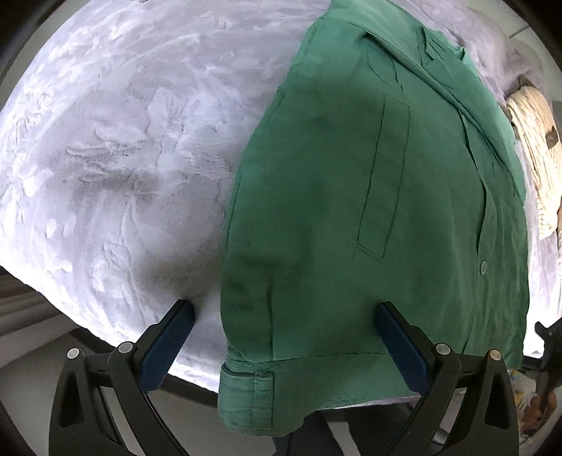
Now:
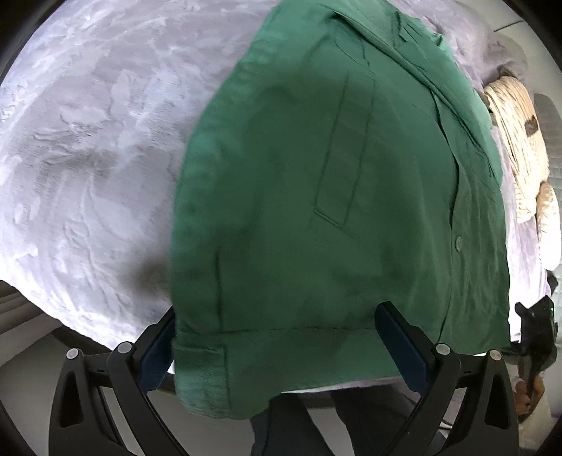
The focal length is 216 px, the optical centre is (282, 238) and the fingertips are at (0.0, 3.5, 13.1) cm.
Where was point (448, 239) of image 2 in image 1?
[474, 263]
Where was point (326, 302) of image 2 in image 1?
[363, 330]
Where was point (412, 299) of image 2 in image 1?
[440, 324]
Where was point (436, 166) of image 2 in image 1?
[465, 190]
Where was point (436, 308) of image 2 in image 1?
[459, 332]
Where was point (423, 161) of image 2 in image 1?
[453, 186]
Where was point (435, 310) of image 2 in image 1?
[459, 333]
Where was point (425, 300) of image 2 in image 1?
[450, 324]
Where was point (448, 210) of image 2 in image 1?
[475, 235]
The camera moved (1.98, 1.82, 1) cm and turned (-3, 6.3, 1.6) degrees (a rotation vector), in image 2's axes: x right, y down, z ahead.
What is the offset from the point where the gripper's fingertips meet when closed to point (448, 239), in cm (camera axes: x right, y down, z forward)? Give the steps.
Same point in image 1: (474, 263)
Lens distortion: too large to triangulate
Depth by eye ≈ 16.0 cm
Right of the camera ≈ 15.5 cm
Down from the camera ≈ 0.1 cm
From the fingertips = (right, down, depth) - fingertips = (15.5, 0.1, 16.0) - (0.0, 3.5, 13.1) = (15.5, -3.4, 2.9) cm
Is that point where the fingertips would close? no
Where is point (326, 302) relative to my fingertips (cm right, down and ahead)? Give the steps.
Same point in image 1: (363, 330)
Lens distortion: too large to triangulate
Depth by eye ≈ 11.5 cm
Right of the camera ≈ 2.4 cm
Down from the camera ≈ 3.6 cm
From the fingertips = (right, down, depth) - fingertips = (2.4, 3.6, 11.5) - (0.0, 3.5, 13.1) = (2.4, 0.1, -1.6) cm
Is that point where the fingertips would close? maybe
